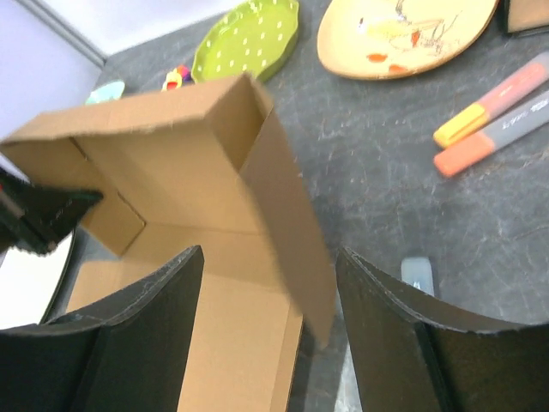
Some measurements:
### Depth to the bird plate located at x=371, y=39, please. Report lengths in inches. Round it.
Looks like 16 inches.

### Tell me if the tool tip is pointed at the box located at x=191, y=165 with no more than 1.9 inches of miss. Reply YES or NO.
NO.

### If the gripper were to line up with the bird plate located at x=371, y=39, would it shift left or right?
For the bird plate located at x=371, y=39, it's right.

